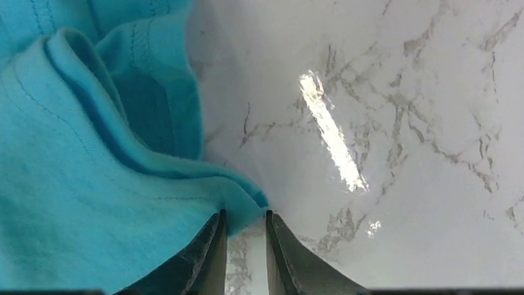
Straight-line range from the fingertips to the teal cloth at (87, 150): 6 cm.
